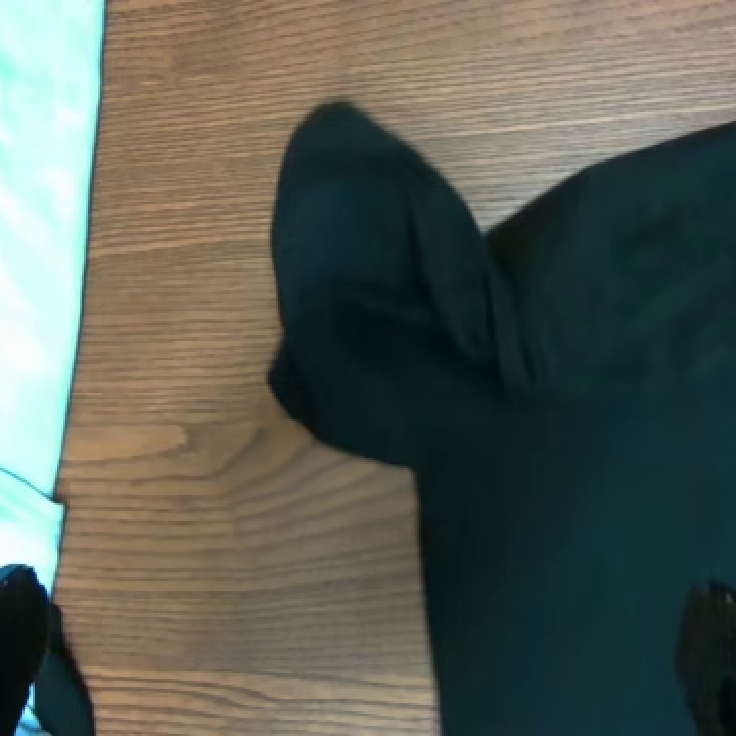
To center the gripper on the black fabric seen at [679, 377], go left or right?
Confirmed: right.
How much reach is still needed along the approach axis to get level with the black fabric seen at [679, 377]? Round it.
About 19cm, forward only.
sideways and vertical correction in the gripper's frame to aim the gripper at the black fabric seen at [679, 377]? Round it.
The gripper should go 14cm right and 6cm down.
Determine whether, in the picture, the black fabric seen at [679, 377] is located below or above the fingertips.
The black fabric seen at [679, 377] appears above the fingertips in the picture.
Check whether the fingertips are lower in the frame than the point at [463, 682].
No.
